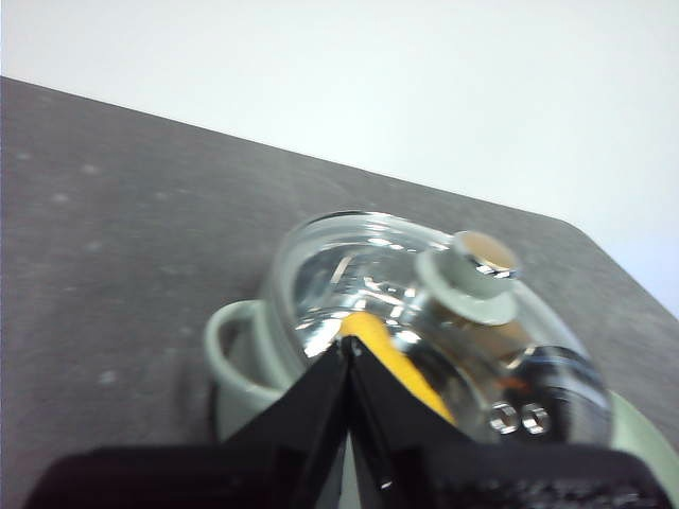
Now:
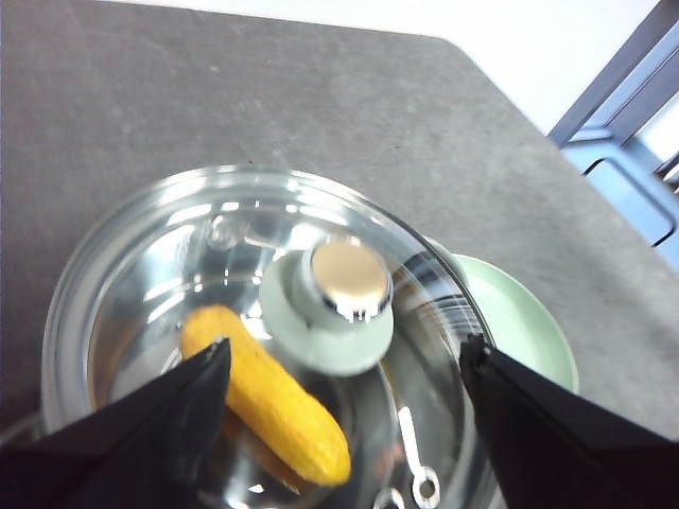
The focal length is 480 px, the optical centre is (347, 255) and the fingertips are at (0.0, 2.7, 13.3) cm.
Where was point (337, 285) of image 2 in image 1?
[479, 255]
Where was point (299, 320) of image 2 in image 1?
[446, 282]
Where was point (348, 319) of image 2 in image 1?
[485, 275]
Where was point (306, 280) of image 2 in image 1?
[457, 248]
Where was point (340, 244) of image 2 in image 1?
[483, 239]
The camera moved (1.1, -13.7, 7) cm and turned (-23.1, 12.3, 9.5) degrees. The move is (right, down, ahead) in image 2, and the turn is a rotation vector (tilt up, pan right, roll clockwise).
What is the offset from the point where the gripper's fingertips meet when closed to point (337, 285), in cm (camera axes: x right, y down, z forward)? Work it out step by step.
In image 1: (479, 255)
Lens distortion: small
With the camera's turn undone = (479, 255) rotated by (23.1, -12.3, -9.5) degrees = (360, 39)
Shift in y = 39 − 285 = -246 px
Pixels from centre = 39 − 255 = -216 px
Depth = (focal length × move down − pixels from centre × move ahead) / shift = (480 × (-13.7) − (-216) × 7) / (-246) = (-6576 − (-1512)) / (-246) = -5064 / (-246) = 20.6 cm
Right of the camera = (x − centre x) × depth / focal length = (337 − 347) × 20.6 / 480 = -0.4 cm
Down from the camera = (y − centre y) × depth / focal length = (285 − 255) × 20.6 / 480 = 1.3 cm
From the fingertips = (right, down, depth) − fingertips = (-0.4, 1.3, 20.6) − (0.0, 2.7, 13.3) = (-0.4, -1.4, 7.3) cm
Between the fingers? no
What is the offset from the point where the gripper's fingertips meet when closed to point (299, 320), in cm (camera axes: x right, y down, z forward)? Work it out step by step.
In image 1: (446, 282)
Lens distortion: small
With the camera's turn undone = (446, 282) rotated by (23.1, -12.3, -9.5) degrees = (330, 74)
Shift in y = 74 − 320 = -246 px
Pixels from centre = 74 − 255 = -181 px
Depth = (focal length × move down − pixels from centre × move ahead) / shift = (480 × (-13.7) − (-181) × 7) / (-246) = (-6576 − (-1267)) / (-246) = -5309 / (-246) = 21.6 cm
Right of the camera = (x − centre x) × depth / focal length = (299 − 347) × 21.6 / 480 = -2.2 cm
Down from the camera = (y − centre y) × depth / focal length = (320 − 255) × 21.6 / 480 = 2.9 cm
From the fingertips = (right, down, depth) − fingertips = (-2.2, 2.9, 21.6) − (0.0, 2.7, 13.3) = (-2.2, 0.2, 8.3) cm
Between the fingers? no
